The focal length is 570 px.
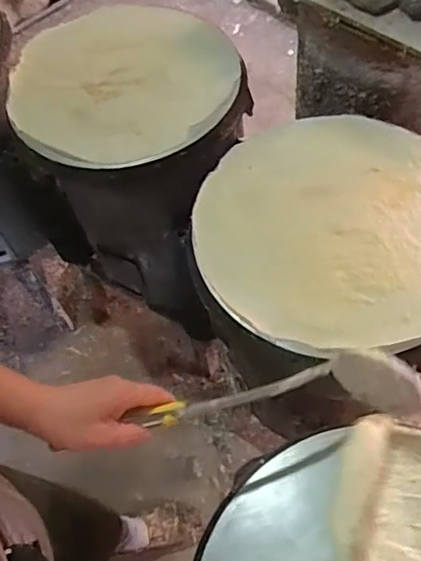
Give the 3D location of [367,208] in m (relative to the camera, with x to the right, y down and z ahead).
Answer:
(0.217, -0.100, 0.772)

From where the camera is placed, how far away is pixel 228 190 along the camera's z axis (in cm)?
82.1

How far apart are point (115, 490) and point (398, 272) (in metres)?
1.045

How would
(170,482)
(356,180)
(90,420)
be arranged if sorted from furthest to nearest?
(170,482), (356,180), (90,420)

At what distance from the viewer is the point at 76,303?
1.781 metres

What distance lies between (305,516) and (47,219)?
919mm

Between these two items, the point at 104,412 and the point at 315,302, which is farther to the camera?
the point at 315,302

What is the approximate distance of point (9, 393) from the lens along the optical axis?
48.6 centimetres

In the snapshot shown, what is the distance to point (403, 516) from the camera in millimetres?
579

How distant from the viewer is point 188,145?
89.0cm

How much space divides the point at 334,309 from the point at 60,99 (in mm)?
607

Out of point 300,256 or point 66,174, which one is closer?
point 300,256

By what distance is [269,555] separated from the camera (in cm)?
58.6

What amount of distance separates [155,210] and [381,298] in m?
0.418

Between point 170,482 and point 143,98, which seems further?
point 170,482

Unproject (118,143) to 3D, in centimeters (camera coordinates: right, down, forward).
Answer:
(-14.6, -22.1, 90.5)

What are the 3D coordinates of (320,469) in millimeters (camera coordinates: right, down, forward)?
(119, 204, 617)

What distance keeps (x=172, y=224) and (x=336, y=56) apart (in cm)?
39.5

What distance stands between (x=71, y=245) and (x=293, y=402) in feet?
2.112

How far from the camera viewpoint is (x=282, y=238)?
771 millimetres

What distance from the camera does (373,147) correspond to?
83.3 centimetres

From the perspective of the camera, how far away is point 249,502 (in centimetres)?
61.7

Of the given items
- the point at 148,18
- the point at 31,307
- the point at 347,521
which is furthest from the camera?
the point at 31,307
